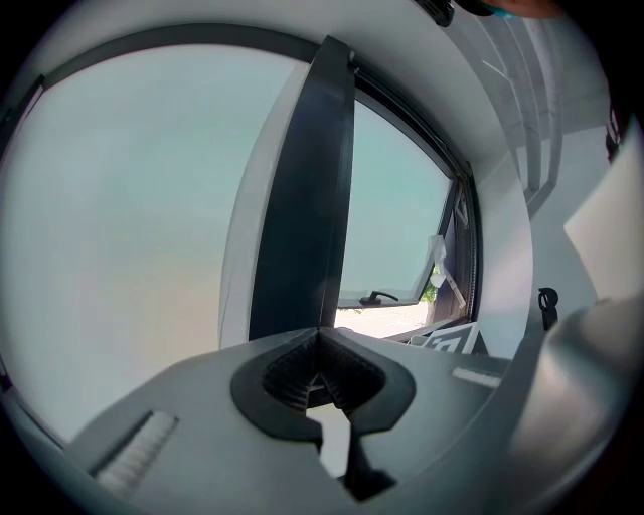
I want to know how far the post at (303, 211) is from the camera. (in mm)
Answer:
151 mm
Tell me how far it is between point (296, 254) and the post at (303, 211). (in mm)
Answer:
45 mm
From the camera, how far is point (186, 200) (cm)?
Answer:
23.6 cm
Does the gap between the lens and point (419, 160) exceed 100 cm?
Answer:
no
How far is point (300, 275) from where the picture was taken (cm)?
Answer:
14.9 cm
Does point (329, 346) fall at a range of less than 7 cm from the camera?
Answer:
no
